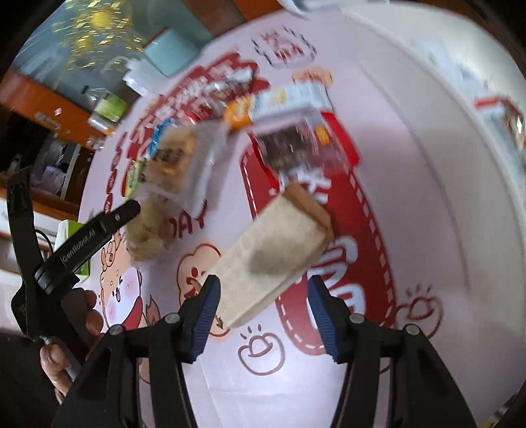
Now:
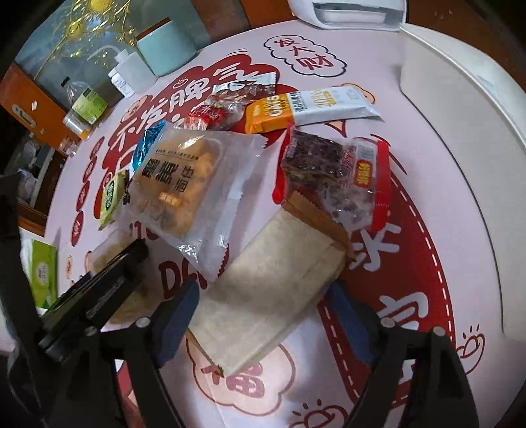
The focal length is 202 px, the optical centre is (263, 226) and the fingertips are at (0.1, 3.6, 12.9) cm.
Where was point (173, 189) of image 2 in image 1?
[171, 165]
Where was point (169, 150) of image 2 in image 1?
[169, 141]
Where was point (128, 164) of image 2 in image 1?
[145, 153]
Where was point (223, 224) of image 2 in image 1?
[202, 181]
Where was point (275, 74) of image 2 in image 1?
[253, 71]
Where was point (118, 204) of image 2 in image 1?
[138, 183]
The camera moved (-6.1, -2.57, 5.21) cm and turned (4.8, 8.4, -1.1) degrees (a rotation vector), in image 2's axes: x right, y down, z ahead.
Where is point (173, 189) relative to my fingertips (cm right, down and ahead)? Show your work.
Match in image 1: (171, 165)
Lens distortion: too large to triangulate
Depth by eye ≈ 12.4 cm
Right of the camera ≈ -6.1 cm
Down from the camera ≈ -2.5 cm
Offset = (right, down, depth) - fingertips = (-6.1, -2.5, 12.4) - (0.1, 3.6, 12.9) = (-6.2, -6.1, -0.5) cm
Between the fingers? no
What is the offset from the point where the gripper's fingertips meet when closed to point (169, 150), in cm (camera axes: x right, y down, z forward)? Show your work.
Match in image 1: (169, 141)
Lens distortion: too large to triangulate
Depth by eye ≈ 13.7 cm
Right of the camera ≈ -7.4 cm
Down from the camera ≈ -6.0 cm
Offset = (right, down, depth) - fingertips = (-7.4, -6.0, 13.7) - (0.1, 3.6, 12.9) = (-7.5, -9.6, 0.8) cm
Between the fingers? no
